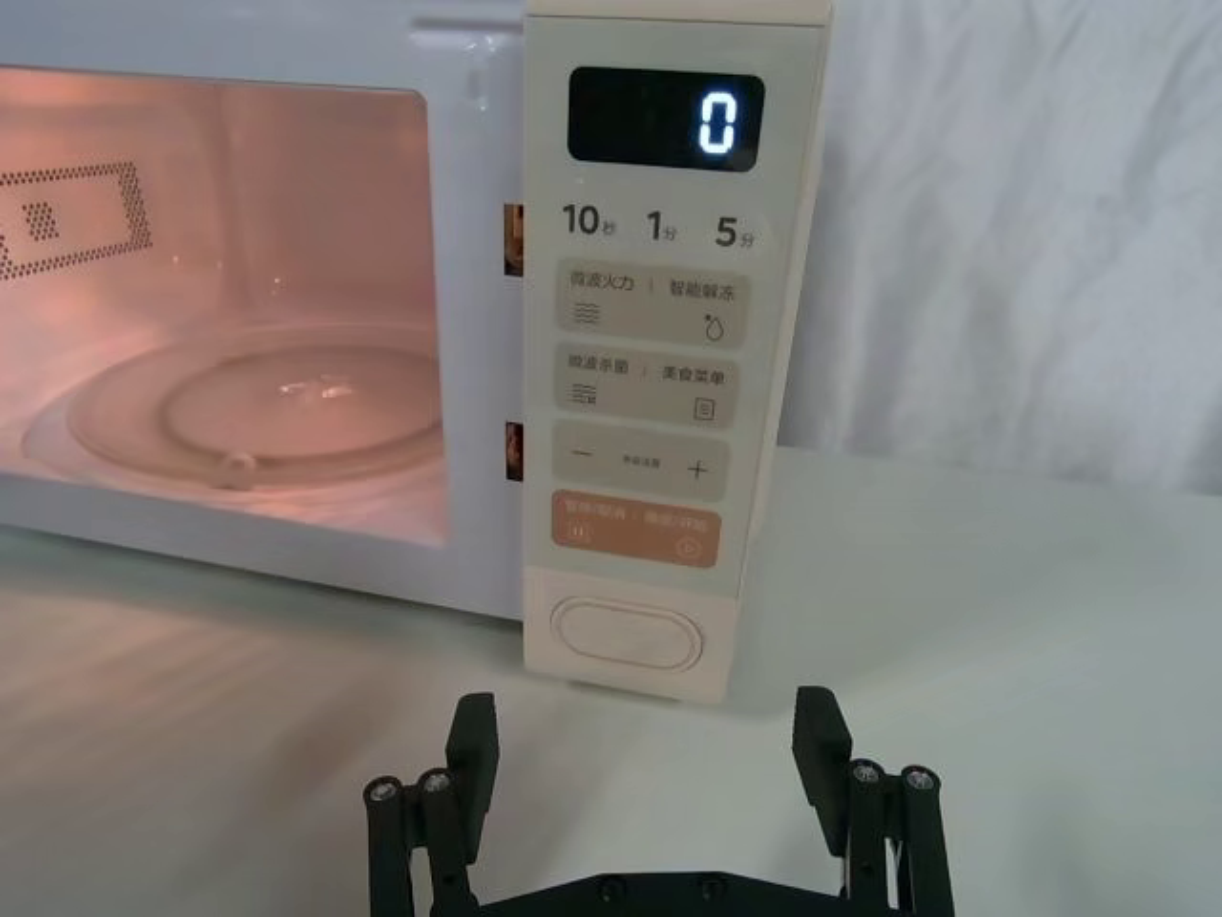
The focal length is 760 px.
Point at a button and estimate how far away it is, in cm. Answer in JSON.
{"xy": [625, 633], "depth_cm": 28.1}
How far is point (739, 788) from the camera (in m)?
0.274
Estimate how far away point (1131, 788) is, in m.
0.283
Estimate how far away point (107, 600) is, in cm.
34.1
